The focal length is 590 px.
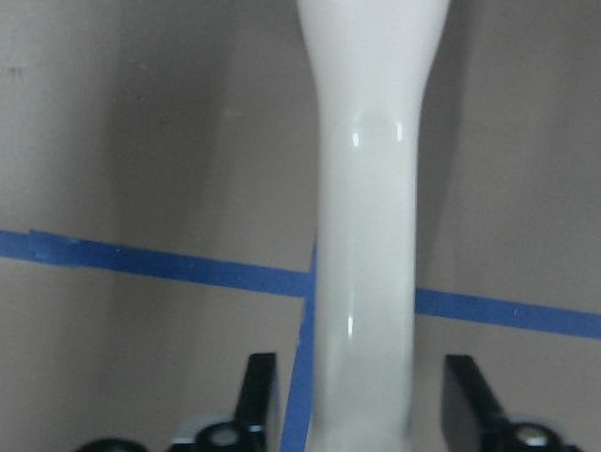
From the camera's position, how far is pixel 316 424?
14.2 centimetres

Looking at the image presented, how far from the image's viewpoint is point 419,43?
131 millimetres

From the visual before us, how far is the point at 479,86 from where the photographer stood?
0.616 ft

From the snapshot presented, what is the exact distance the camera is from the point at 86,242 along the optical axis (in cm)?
20.7

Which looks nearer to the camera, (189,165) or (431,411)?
(189,165)

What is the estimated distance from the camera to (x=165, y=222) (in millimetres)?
204

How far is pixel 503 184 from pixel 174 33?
0.117 metres

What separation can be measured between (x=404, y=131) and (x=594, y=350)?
0.446 feet

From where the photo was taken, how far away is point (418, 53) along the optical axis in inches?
5.19

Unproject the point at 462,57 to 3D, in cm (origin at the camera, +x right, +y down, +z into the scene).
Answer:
(5.1, -5.3, 18.5)

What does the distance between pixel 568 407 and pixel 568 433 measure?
0.041 ft

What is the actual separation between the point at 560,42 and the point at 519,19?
15 mm

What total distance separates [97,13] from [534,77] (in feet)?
0.452

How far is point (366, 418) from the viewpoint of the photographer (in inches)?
5.39

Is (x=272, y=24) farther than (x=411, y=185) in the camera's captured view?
Yes

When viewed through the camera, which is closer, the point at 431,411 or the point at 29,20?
the point at 29,20

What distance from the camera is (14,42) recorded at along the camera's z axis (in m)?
0.187

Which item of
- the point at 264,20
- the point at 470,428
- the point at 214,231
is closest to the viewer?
the point at 470,428

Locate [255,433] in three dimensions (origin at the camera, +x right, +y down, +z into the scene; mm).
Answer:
(-9, 41, 116)

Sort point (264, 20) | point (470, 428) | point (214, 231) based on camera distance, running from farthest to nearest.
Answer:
point (214, 231)
point (264, 20)
point (470, 428)

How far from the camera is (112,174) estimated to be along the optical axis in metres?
0.199

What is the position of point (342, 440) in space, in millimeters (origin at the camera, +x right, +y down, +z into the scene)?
(10, 51, 137)

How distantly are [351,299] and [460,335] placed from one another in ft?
0.303
